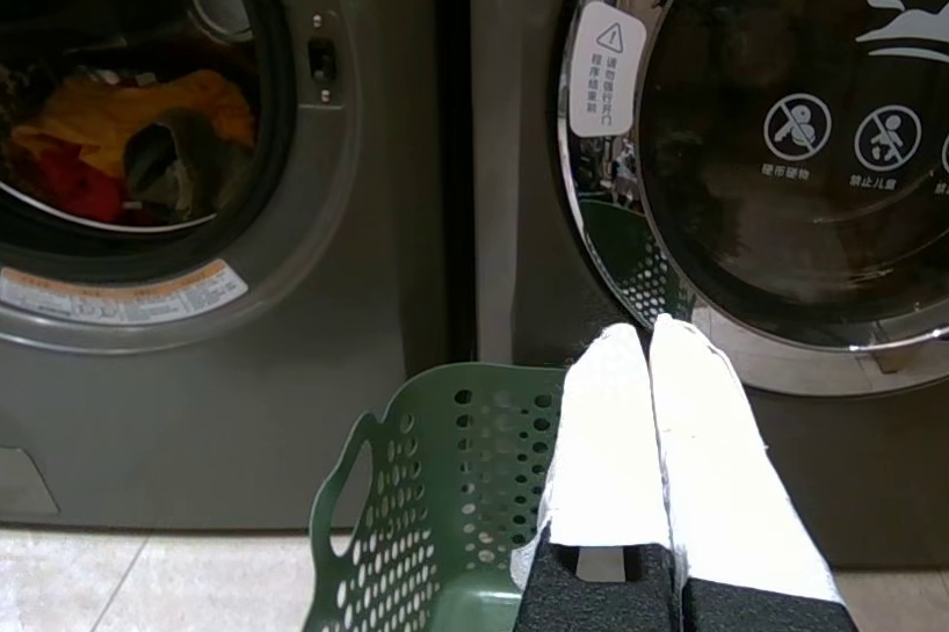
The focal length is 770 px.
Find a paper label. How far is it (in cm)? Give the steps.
Location: (609, 29)
Endpoints: (594, 136), (614, 8)
Apparent span = sqrt((614 - 594)^2 + (136 - 8)^2) = 130 px
Real span ≈ 9.3 cm
Distance = focal length * real span / apparent span = 770 * 9.3 / 130 = 55.1 cm
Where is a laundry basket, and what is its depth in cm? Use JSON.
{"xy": [413, 609], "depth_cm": 77.4}
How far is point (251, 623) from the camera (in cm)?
84.3
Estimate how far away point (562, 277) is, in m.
0.700
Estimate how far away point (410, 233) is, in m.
0.706
